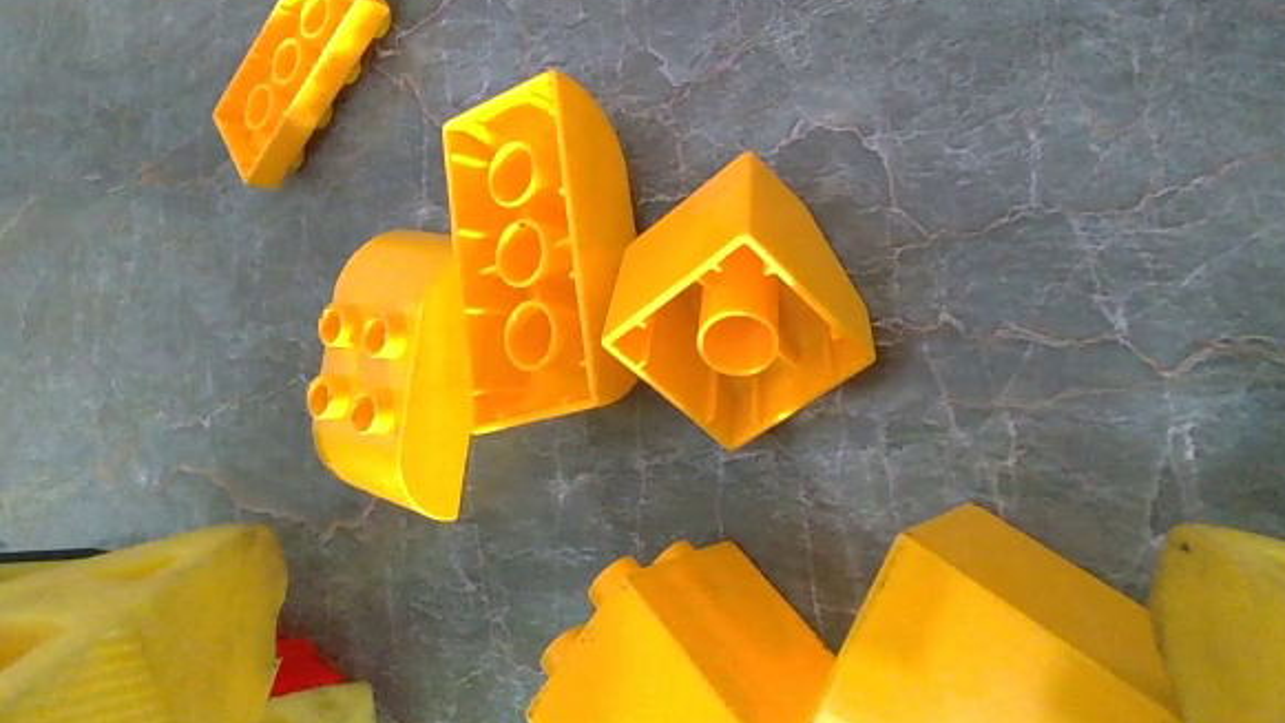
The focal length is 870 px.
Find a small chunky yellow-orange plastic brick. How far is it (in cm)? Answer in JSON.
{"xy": [538, 177], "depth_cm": 16.5}
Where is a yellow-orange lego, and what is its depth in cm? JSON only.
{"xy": [326, 18], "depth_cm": 23.5}
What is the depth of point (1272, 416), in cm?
11.4
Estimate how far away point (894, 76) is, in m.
0.150
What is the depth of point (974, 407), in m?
0.136
